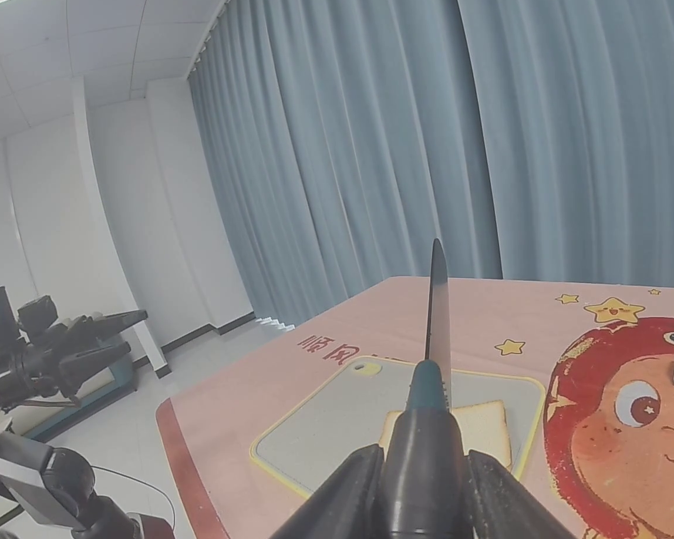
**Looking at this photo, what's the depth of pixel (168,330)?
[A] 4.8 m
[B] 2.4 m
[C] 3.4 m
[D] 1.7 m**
C

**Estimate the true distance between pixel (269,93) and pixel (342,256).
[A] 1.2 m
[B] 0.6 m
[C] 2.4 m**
A

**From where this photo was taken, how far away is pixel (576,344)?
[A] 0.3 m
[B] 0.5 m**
A

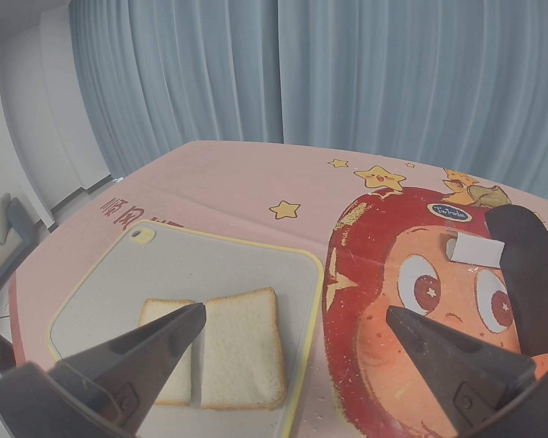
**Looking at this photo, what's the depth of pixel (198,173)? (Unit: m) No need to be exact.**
0.3 m

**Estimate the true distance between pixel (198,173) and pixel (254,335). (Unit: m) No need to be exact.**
0.3 m

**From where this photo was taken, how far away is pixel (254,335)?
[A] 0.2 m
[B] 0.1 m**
B

